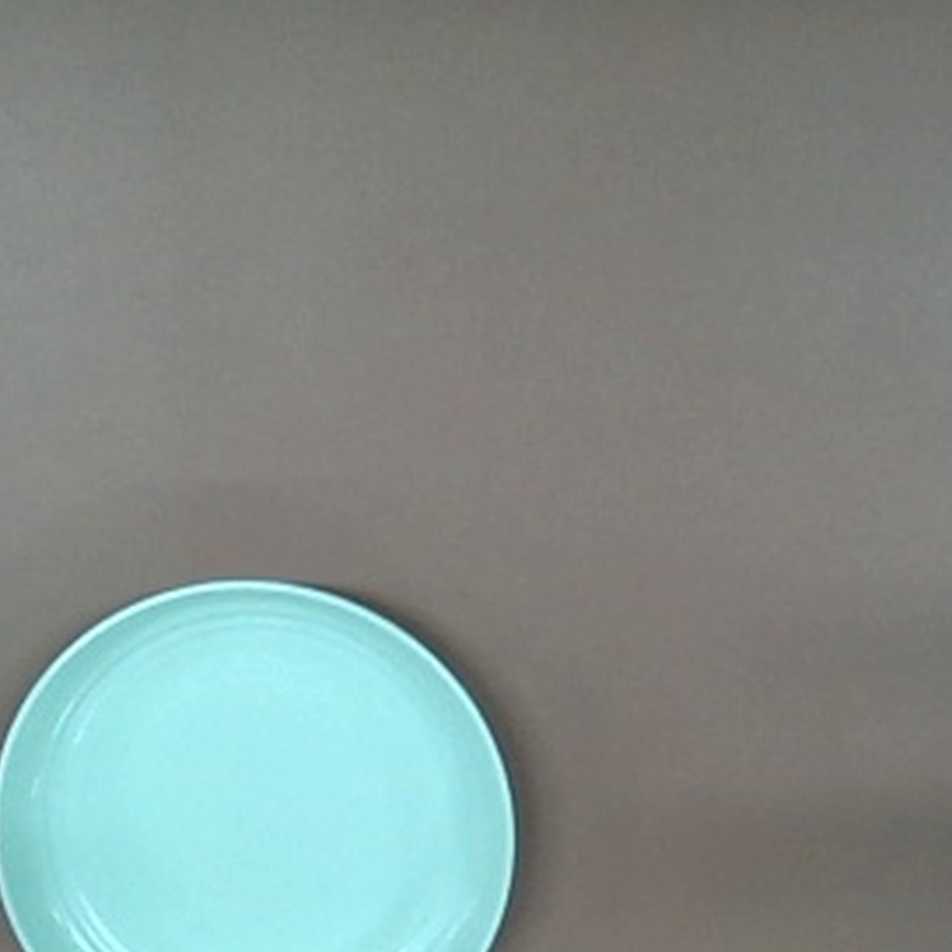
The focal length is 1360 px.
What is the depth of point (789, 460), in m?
0.509
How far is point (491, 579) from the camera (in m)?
0.519
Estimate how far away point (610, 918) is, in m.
0.541
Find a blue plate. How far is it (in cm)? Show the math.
Location: (250, 799)
Edges: (19, 715), (488, 950)
Size in the image = √((488 − 19)² + (950 − 715)²) = 525 px
Actual size ≈ 19.9 cm
Distance from the camera = focal length × actual size ÷ size in the image = 1360 × 19.9 ÷ 525 = 51.6 cm
